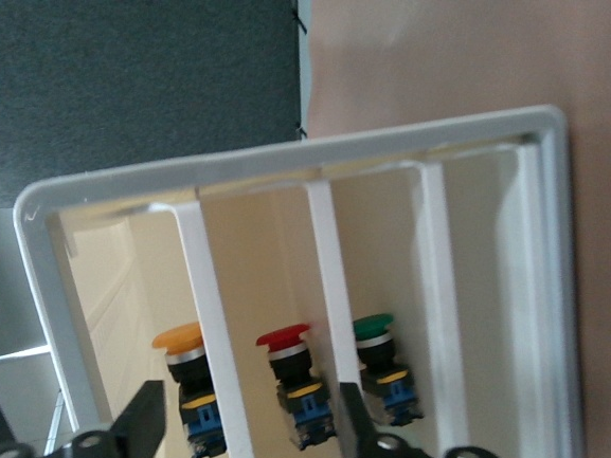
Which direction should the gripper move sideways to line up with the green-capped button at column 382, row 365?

right

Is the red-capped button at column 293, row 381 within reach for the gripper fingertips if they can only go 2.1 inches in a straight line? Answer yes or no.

no

